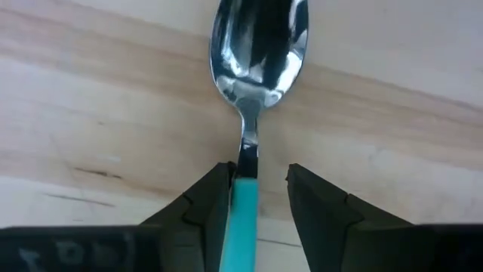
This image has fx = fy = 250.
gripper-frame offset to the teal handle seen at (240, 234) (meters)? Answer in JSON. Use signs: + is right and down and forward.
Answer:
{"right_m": -0.011, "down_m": 0.014, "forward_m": -0.021}
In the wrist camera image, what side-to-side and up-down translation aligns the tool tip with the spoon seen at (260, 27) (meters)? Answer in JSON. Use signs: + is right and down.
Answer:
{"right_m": -0.003, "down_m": -0.061}
